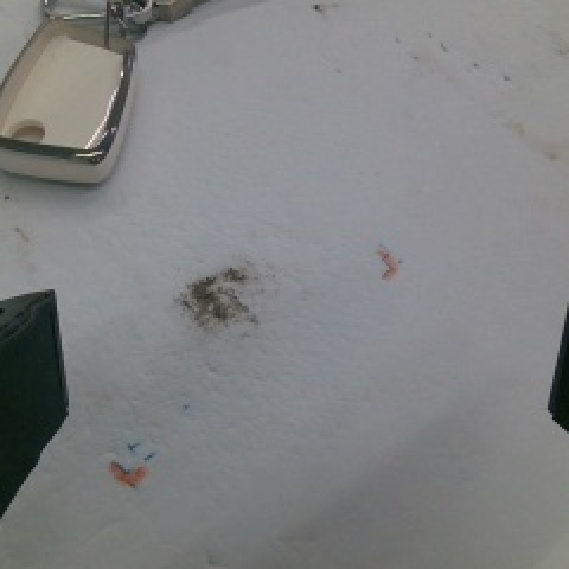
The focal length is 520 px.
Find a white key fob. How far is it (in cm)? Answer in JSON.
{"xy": [55, 119], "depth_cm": 16.8}
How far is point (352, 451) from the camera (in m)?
0.137
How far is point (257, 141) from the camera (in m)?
0.190
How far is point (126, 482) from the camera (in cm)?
12.7
